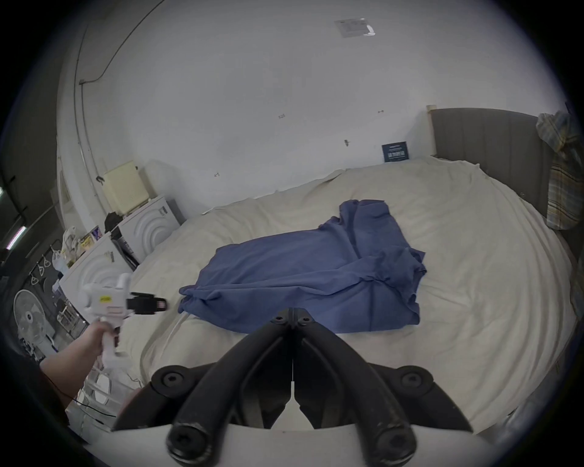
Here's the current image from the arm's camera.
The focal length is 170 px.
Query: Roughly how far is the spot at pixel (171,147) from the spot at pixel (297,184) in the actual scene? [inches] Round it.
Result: 47
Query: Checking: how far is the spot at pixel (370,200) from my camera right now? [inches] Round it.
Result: 19
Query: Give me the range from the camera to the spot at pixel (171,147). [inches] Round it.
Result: 46
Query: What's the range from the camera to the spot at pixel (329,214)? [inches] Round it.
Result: 22
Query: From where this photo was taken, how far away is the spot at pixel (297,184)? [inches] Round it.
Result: 46
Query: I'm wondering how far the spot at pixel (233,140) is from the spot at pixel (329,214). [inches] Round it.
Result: 37
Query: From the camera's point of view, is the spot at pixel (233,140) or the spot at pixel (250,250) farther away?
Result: spot at pixel (233,140)
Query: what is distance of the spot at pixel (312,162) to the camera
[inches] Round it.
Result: 42
